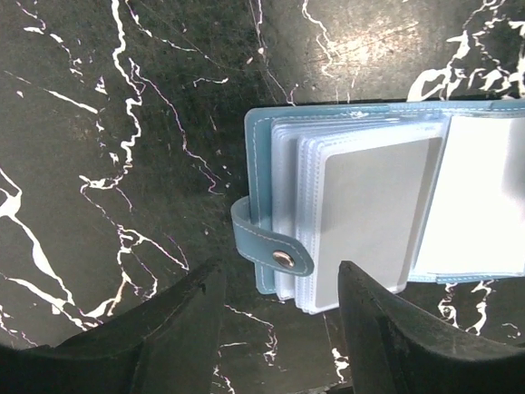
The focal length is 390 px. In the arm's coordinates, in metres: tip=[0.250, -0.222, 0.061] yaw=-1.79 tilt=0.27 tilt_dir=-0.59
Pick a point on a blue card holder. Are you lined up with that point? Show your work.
Blue card holder: pixel (497, 131)
Going straight down, the gripper lands at: (277, 253)
Gap right in the picture ≈ 0.097 m
Gap up in the picture ≈ 0.036 m
Picture right, in the arm's axes = (cos(yaw), sin(yaw)) = (cos(-1.79), sin(-1.79)) = (-0.217, -0.976)
Picture up, in the arm's axes = (-sin(yaw), cos(yaw)) = (0.976, -0.217)
Move = gap right · picture right + gap up · picture up = 0.097 · (-0.217, -0.976) + 0.036 · (0.976, -0.217) = (0.014, -0.102) m
Target = tip + move = (0.250, -0.222) + (0.014, -0.102) = (0.264, -0.324) m
Length of the move = √(0.014² + (-0.102)²) = 0.103 m
Lined up (within 0.02 m)? 0.103 ≥ 0.02, so no
